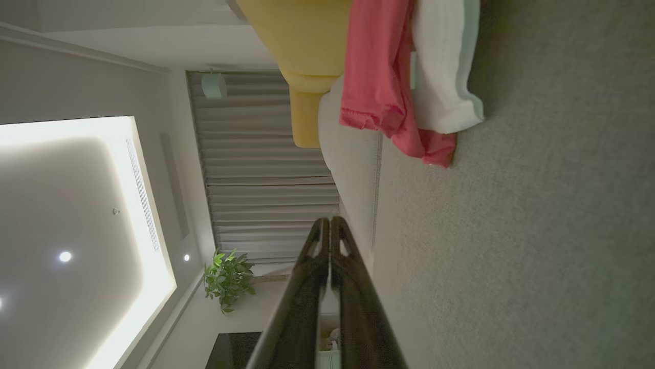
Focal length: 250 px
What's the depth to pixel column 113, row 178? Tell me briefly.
Around 2.4 m.

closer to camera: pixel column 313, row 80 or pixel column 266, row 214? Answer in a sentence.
Pixel column 313, row 80 is closest.

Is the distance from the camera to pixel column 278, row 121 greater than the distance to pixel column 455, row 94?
yes

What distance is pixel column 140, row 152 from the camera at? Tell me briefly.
Around 2.7 m.

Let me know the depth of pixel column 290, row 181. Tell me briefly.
Somewhere near 3.9 m.

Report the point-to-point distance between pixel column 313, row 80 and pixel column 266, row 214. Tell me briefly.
About 2.8 m, straight-line.

